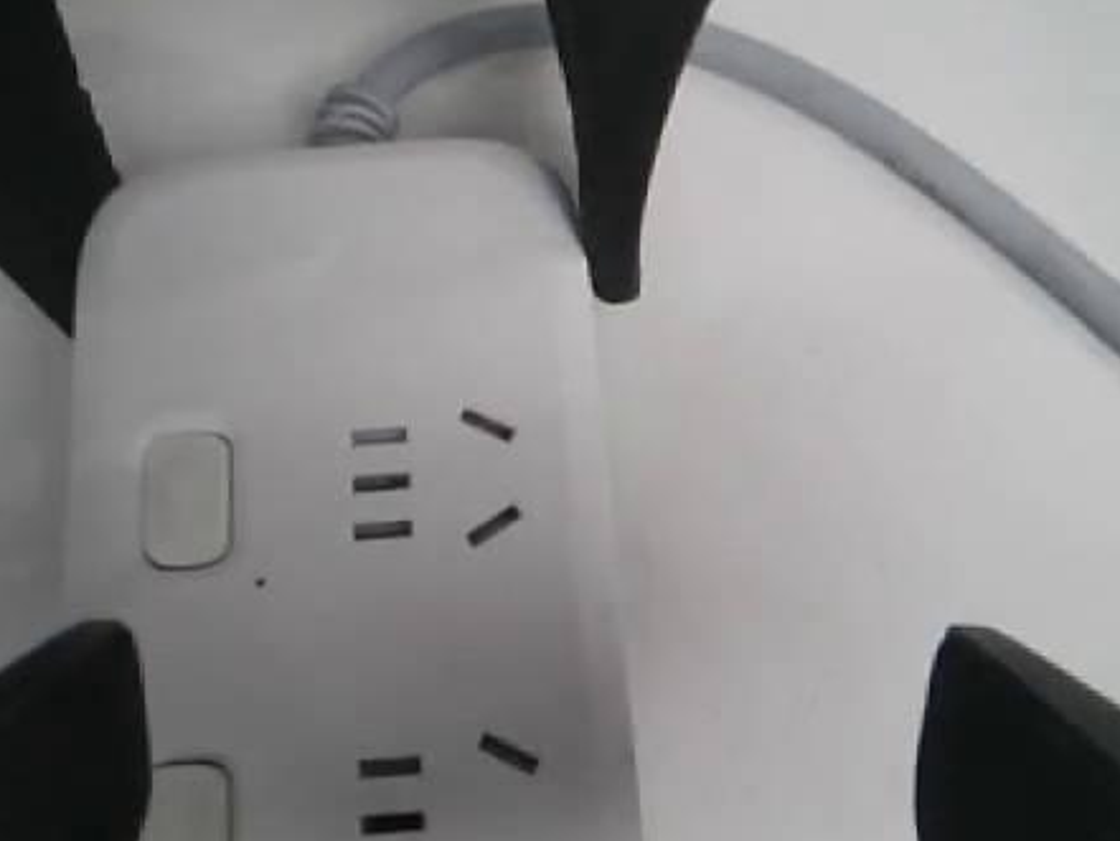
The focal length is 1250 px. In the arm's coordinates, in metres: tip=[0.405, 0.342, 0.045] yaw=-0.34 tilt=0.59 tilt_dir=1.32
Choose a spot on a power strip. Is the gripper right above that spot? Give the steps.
Power strip: pixel (366, 636)
Where the gripper would land: (537, 766)
Gap right in the image ≈ -0.021 m
Gap up in the image ≈ 0.016 m
Image right, in the arm's axes = (cos(yaw), sin(yaw)) = (cos(-0.34), sin(-0.34)) = (0.943, -0.333)
Image up, in the arm's axes = (-sin(yaw), cos(yaw)) = (0.333, 0.943)
Move = gap right * image right + gap up * image up = -0.021 * (0.943, -0.333) + 0.016 * (0.333, 0.943) = (-0.014, 0.022) m
New position = tip + move = (0.405, 0.342) + (-0.014, 0.022) = (0.391, 0.364) m
Distance to move = sqrt((-0.014)^2 + 0.022^2) = 0.026 m
Lined up (within 0.02 m)? 0.026 >= 0.02, so no
